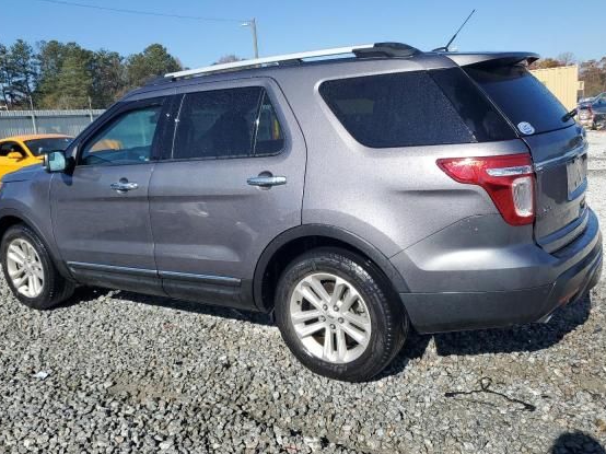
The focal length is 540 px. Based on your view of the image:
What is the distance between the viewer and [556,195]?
2887 mm

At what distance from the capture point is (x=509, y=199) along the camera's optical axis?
265 cm

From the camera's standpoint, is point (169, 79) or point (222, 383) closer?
point (222, 383)

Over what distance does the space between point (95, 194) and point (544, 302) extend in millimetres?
3171

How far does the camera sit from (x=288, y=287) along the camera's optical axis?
10.8 feet

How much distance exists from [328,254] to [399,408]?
94 cm

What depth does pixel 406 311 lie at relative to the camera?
299 cm

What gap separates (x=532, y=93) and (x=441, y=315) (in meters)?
1.41

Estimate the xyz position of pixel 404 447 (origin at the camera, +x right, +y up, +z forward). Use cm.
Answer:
(49, -107, 261)

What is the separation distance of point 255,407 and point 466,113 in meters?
1.97

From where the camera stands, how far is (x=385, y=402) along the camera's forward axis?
9.93 feet

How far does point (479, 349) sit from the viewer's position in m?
3.61

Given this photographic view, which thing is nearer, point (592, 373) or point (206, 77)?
point (592, 373)

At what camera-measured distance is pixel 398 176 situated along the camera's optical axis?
2.82m

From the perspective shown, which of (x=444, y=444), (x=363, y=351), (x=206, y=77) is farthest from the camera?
(x=206, y=77)

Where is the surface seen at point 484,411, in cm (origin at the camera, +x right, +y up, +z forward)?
(96, -98, 287)

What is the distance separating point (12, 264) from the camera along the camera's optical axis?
497 cm

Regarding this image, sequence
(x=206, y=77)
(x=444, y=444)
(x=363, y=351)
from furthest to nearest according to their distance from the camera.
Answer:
1. (x=206, y=77)
2. (x=363, y=351)
3. (x=444, y=444)

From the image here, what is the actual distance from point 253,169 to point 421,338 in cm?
172

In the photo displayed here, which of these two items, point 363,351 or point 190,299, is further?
point 190,299

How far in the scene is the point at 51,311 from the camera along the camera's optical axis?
477 centimetres

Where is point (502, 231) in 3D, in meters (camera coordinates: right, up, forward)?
(0.99, -0.02, 2.68)

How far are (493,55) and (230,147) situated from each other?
167cm
